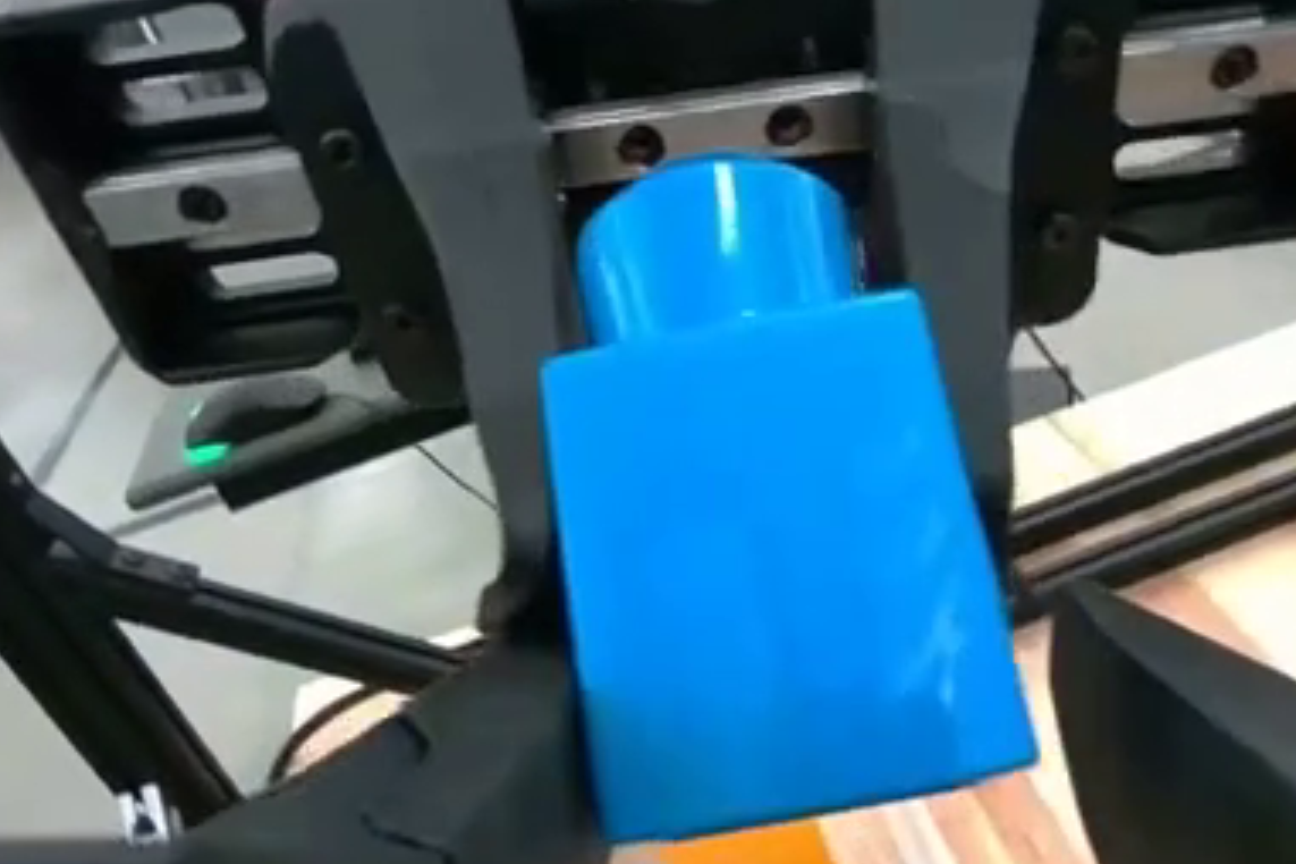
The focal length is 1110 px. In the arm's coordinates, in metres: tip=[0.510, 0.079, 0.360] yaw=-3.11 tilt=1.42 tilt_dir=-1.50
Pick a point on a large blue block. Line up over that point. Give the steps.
Large blue block: at (797, 682)
Spot straight below the gripper: (848, 627)
Gap right in the image ≈ -0.003 m
Gap up in the image ≈ -0.022 m
Image right, in the arm's axes = (cos(yaw), sin(yaw)) = (cos(-3.11), sin(-3.11)) = (-1.000, -0.032)
Image up, in the arm's axes = (-sin(yaw), cos(yaw)) = (0.032, -1.000)
Move = gap right × image right + gap up × image up = -0.003 × (-1.000, -0.032) + (-0.022) × (0.032, -1.000) = (0.002, 0.022) m
Target = tip + move = (0.510, 0.079) + (0.002, 0.022) = (0.512, 0.101) m
Distance to move = √(0.002² + 0.022²) = 0.022 m
Already lined up (within 0.02 m)? 0.022 ≥ 0.02, so no
